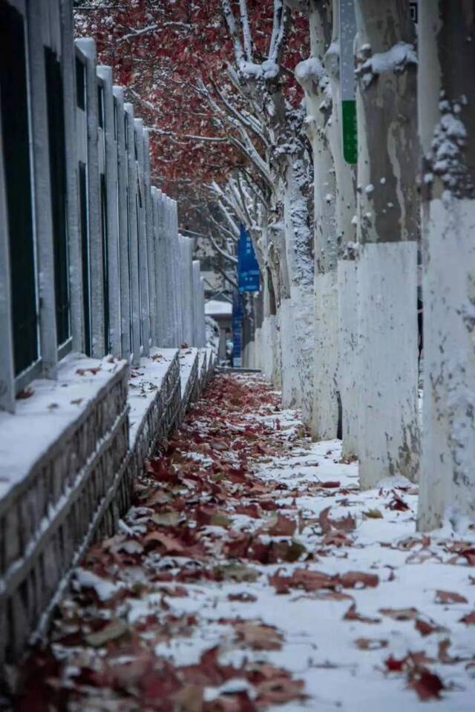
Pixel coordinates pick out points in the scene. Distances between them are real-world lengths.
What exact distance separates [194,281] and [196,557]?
52.1m

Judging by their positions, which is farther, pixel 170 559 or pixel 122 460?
pixel 122 460

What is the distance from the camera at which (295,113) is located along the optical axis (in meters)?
32.8

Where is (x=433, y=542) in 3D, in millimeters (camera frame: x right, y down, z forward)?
(964, 920, 11646)

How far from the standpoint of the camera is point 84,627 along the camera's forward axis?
7.66m

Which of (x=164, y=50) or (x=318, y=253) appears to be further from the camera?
(x=164, y=50)

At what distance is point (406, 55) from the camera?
48.8 ft

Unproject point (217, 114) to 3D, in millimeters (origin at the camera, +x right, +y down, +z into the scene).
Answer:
(-390, -4615, 45149)

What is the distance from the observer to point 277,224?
128 feet

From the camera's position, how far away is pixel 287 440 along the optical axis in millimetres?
23704

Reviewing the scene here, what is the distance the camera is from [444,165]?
1185 centimetres

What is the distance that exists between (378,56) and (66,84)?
220cm

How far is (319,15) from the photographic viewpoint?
23.6 metres

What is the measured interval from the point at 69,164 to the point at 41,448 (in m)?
6.58

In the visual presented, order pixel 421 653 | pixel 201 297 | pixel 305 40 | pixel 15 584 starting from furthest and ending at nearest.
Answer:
pixel 201 297 → pixel 305 40 → pixel 421 653 → pixel 15 584

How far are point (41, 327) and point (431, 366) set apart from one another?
2022 millimetres

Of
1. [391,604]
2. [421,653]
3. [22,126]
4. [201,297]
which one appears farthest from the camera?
[201,297]

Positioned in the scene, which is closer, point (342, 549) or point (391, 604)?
point (391, 604)

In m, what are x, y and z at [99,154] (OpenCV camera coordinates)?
(-1.06, -1.55, 18.16)

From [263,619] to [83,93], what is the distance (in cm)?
864

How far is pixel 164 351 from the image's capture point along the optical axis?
27.8 metres

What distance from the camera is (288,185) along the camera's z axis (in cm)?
3210

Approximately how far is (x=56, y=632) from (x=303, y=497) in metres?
7.48
